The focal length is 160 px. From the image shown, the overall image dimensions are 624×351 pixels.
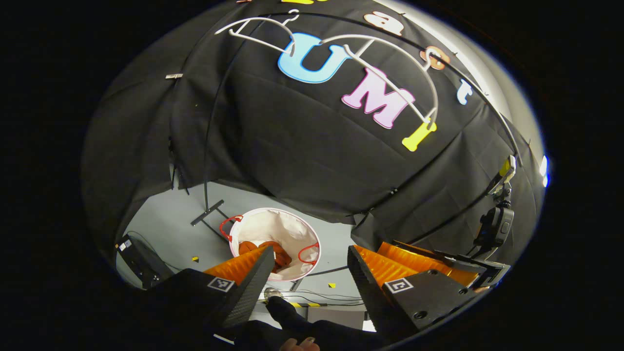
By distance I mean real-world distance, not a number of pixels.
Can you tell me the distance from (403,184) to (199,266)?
5.245ft

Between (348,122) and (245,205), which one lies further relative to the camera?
(245,205)

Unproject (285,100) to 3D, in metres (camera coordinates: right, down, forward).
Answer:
(-0.126, -0.430, 0.659)

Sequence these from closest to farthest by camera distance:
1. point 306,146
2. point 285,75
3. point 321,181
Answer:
point 285,75
point 306,146
point 321,181

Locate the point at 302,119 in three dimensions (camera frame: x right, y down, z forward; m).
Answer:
(-0.044, -0.342, 0.744)

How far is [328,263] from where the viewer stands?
1.085 metres

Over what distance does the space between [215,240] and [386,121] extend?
1.336 m

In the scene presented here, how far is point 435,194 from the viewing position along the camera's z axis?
847mm

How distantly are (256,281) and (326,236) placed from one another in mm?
1325

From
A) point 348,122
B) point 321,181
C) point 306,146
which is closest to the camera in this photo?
point 348,122

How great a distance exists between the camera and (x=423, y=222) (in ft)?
2.930

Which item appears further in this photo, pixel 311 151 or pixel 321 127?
pixel 311 151

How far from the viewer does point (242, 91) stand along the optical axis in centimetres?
60.0

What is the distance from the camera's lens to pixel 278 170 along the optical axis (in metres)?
1.007

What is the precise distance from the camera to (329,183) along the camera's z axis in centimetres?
108.9

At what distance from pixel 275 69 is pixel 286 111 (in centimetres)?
25.4

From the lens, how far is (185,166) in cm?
80.4

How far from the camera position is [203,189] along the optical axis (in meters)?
1.024

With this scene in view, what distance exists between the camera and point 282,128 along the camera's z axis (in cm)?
78.0

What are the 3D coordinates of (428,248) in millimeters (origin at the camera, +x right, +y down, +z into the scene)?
(901, 612, 831)

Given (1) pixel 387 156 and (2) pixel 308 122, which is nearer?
(2) pixel 308 122

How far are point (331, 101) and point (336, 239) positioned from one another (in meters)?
1.252

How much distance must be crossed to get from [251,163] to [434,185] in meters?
1.287
